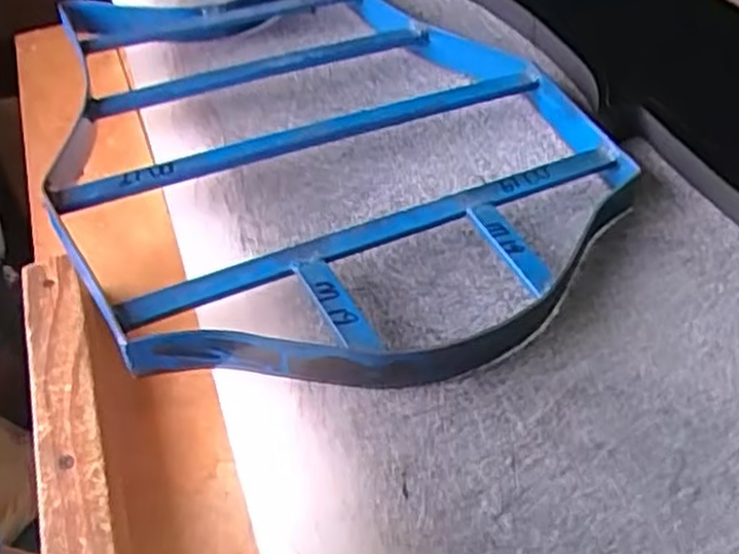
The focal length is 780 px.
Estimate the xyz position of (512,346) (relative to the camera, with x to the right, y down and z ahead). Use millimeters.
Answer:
(88, 43, 483)

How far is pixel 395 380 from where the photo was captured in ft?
1.473

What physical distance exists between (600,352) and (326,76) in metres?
0.363

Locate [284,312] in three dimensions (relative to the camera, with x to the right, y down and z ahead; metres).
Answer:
(-0.055, 0.023, 0.505)

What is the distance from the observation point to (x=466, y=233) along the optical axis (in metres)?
0.559

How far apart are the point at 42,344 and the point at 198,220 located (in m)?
0.138

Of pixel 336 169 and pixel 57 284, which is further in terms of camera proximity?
pixel 336 169

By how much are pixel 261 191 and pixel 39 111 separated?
0.336 m

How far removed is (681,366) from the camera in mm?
476

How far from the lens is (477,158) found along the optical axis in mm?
624

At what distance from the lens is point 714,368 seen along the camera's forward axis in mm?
475

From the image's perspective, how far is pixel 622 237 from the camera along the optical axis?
56.4cm

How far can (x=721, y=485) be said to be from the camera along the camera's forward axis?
16.46 inches

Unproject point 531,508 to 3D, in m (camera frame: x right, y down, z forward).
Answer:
(0.084, 0.120, 0.407)

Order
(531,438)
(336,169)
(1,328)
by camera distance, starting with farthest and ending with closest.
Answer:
1. (1,328)
2. (336,169)
3. (531,438)

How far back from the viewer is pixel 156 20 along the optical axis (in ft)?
2.367

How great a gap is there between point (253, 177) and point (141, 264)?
125 millimetres

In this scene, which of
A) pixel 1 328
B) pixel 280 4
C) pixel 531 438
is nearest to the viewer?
pixel 531 438

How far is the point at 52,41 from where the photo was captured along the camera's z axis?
83.9 centimetres

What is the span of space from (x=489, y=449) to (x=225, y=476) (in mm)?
161

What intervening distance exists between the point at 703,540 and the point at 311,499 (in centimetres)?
19.9

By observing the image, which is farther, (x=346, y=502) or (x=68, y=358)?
(x=68, y=358)

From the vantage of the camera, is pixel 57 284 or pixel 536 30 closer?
pixel 57 284
